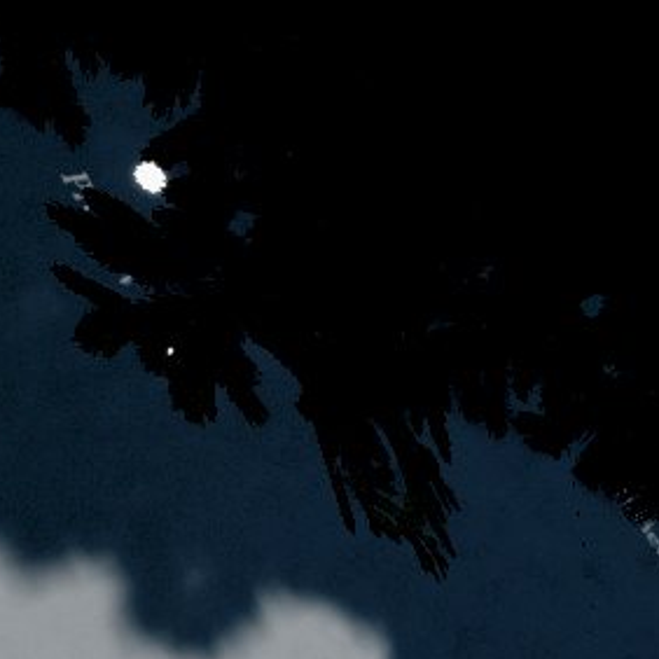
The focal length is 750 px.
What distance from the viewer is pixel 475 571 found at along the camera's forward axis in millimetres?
3716

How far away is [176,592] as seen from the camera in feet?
8.88

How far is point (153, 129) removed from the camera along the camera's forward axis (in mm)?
3991

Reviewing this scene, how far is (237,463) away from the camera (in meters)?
3.20

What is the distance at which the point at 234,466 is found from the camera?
10.5 ft

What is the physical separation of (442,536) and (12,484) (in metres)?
1.54

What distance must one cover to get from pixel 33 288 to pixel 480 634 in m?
2.58

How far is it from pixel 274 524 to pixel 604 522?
2338 millimetres

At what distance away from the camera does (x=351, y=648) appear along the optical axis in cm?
304

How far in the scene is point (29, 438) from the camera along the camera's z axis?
8.80ft

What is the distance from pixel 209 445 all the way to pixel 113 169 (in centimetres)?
147

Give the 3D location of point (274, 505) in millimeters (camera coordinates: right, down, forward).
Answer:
(-246, 781, 3196)

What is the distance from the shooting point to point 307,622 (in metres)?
2.99

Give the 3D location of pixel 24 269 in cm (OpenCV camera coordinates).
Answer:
(-129, -24, 307)

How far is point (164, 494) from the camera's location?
115 inches

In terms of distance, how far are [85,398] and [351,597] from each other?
143cm

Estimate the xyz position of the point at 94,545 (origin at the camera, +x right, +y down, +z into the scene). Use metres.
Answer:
(-0.88, 0.81, 2.61)
